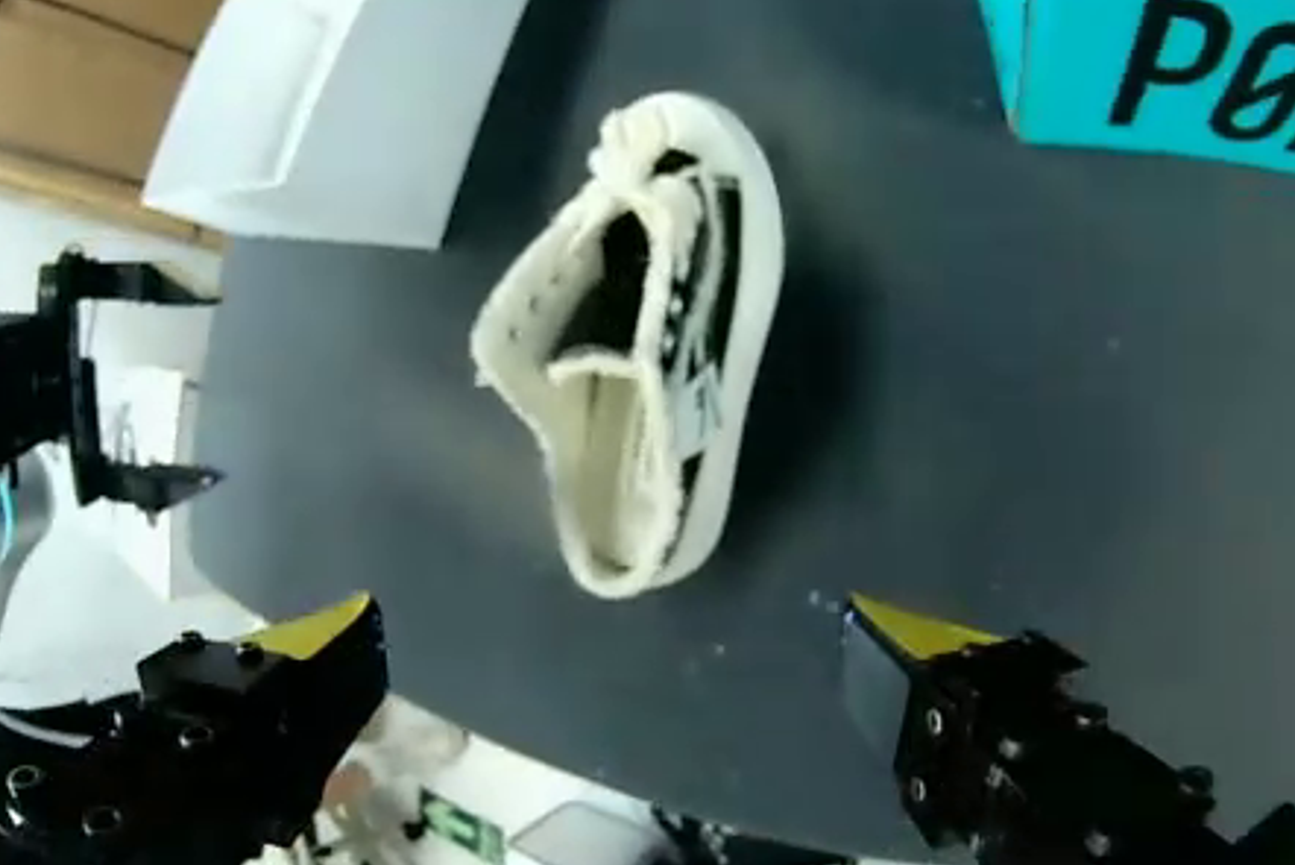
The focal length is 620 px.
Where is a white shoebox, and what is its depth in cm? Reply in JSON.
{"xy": [344, 71], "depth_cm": 33.1}
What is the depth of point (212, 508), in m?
0.59
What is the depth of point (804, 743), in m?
0.28
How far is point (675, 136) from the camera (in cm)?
28.5
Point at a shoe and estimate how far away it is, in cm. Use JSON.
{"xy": [599, 359], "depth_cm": 26.1}
